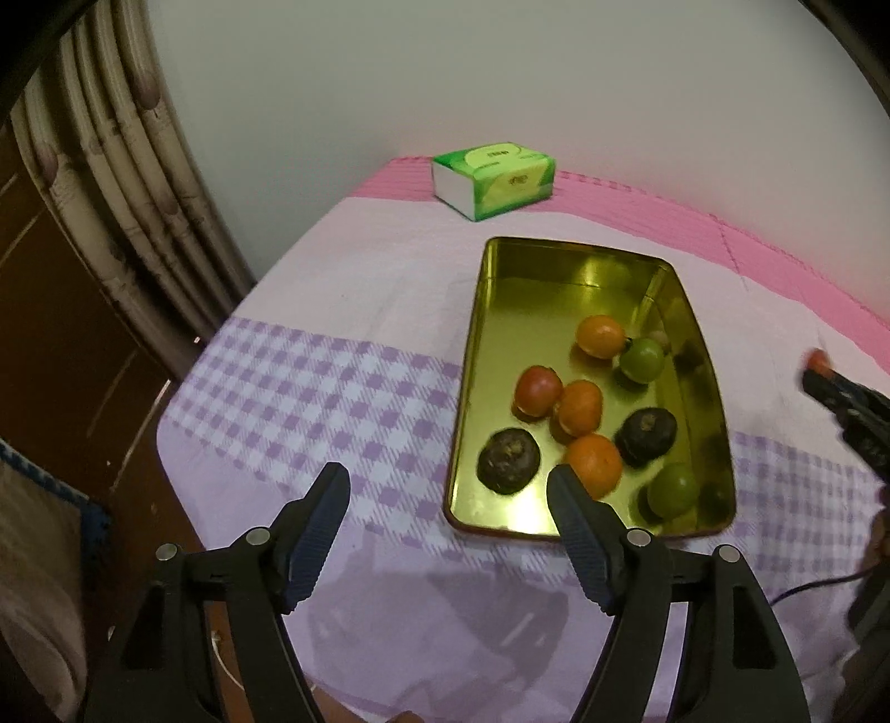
width of the red tomato at [537, 391], in centimeters? Roughly is fine. Digits only.

3

Next: the green tissue pack at [494, 179] or the red tomato at [537, 391], which is closer to the camera?

red tomato

Estimate how far from the lens the gold rectangular tin tray at [568, 278] is. I need it in centimeters. Roughly is fine. Digits only.

30

